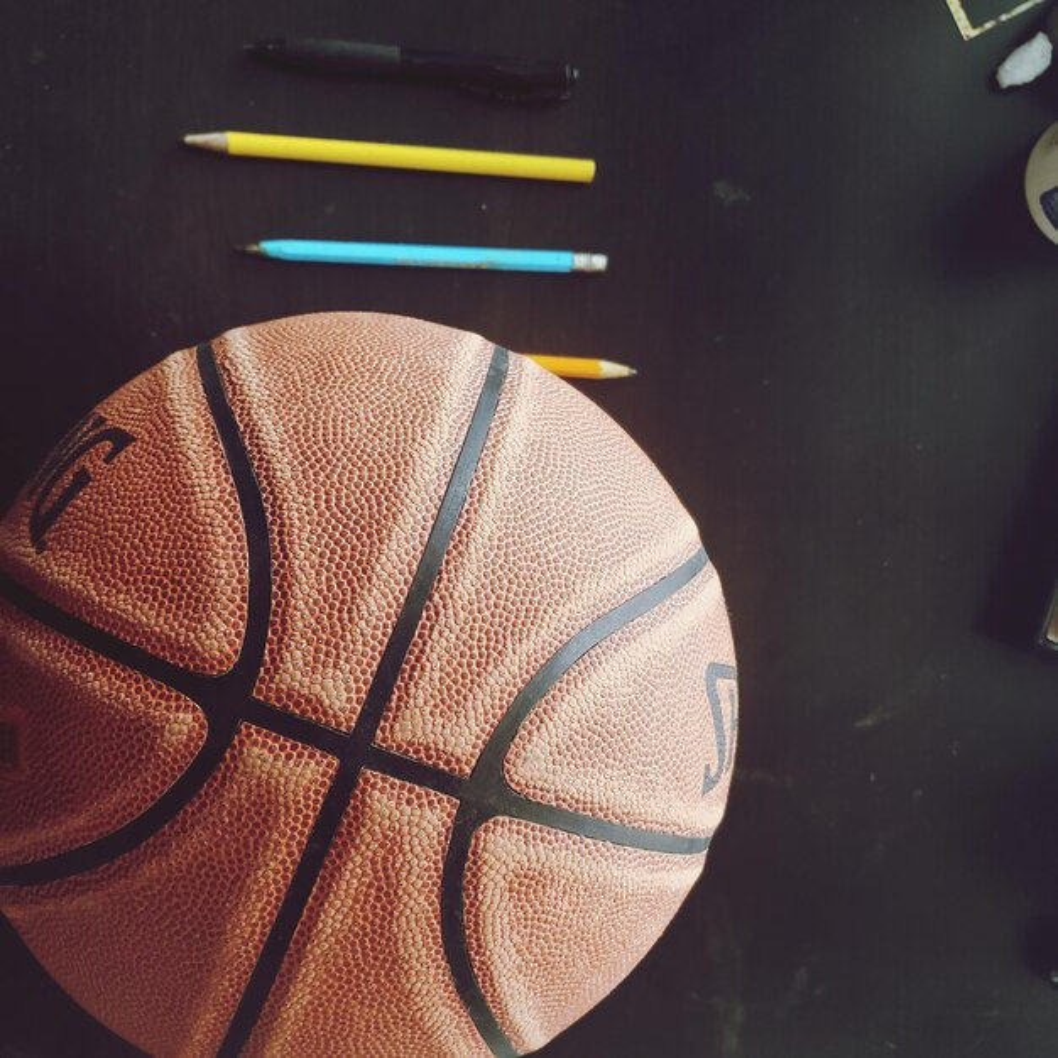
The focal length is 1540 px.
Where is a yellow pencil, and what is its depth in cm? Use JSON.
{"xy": [394, 156], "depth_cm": 64.8}
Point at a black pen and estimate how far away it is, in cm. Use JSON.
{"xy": [423, 68], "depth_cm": 64.7}
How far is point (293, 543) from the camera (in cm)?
48.8
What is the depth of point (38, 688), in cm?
50.1
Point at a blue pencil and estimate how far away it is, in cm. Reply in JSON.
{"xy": [423, 256], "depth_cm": 65.1}
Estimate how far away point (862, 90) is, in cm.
68.1
